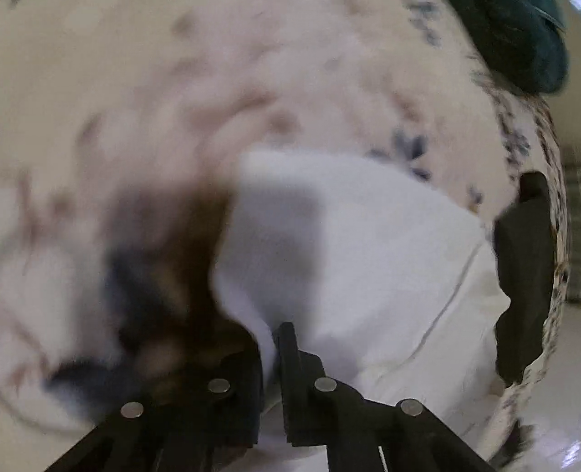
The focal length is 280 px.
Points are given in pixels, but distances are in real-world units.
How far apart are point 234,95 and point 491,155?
0.800ft

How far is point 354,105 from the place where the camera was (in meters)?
0.111

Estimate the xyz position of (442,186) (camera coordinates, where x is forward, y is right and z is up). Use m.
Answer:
(0.151, 0.093, 0.031)

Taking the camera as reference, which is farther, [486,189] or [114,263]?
[486,189]

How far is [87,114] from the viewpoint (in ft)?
0.200

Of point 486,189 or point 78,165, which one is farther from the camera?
point 486,189

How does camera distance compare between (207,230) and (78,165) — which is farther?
(207,230)

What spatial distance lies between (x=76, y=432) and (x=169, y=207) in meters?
0.092

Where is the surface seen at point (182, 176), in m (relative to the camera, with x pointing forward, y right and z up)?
(0.078, -0.032, 0.018)

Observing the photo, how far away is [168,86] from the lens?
73 mm

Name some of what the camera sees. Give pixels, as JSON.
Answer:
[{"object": "dark green blanket", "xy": [507, 17]}]

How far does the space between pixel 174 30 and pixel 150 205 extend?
0.064 m

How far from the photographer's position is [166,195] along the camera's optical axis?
7.9cm

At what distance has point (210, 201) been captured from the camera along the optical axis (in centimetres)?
8.6

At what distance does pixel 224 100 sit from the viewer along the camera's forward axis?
0.083 m

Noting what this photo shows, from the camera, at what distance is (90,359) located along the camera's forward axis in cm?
6.6

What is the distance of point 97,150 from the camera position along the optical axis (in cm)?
6.4

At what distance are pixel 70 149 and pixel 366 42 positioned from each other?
0.461 feet
